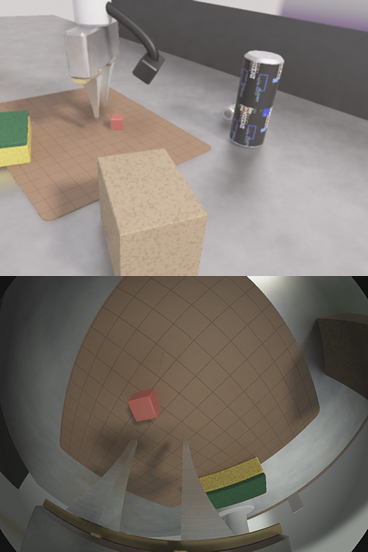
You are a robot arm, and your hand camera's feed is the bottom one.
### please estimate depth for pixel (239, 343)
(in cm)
approx. 8.4 centimetres

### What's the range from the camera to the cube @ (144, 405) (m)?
approx. 0.092 metres

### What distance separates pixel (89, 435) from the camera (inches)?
approx. 5.3 inches

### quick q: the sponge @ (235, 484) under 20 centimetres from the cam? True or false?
true

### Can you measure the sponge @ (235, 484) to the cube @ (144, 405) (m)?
approx. 0.127 metres

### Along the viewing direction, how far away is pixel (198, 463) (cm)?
approx. 15.0 centimetres

